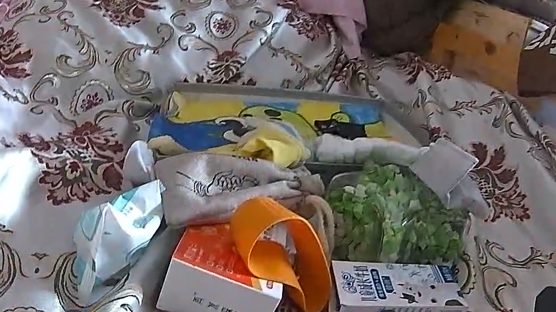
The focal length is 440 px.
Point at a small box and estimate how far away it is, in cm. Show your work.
Pixel: (208, 287)
Edges: (172, 259), (281, 298)
Apparent size = sqrt((281 - 172)**2 + (298 - 259)**2) = 116 px
Actual size ~ 7.4 cm
Distance = focal length * actual size / apparent size = 440 * 7.4 / 116 = 28.1 cm
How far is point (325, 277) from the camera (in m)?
0.32
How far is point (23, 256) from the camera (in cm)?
30.5
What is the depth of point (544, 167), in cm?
44.1
